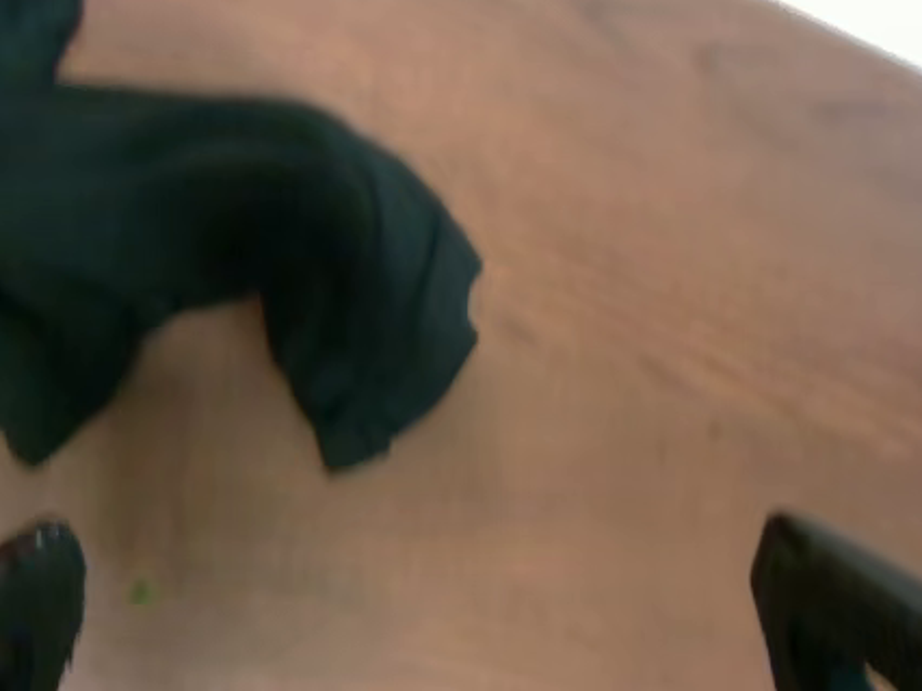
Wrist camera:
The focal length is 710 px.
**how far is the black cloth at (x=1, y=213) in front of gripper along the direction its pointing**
Still 0.13 m.

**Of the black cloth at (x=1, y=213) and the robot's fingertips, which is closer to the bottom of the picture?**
The robot's fingertips are nearer the bottom of the picture than the black cloth at (x=1, y=213).

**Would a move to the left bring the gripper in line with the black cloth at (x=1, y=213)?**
Yes

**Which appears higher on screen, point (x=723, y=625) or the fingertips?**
The fingertips are higher in the image.

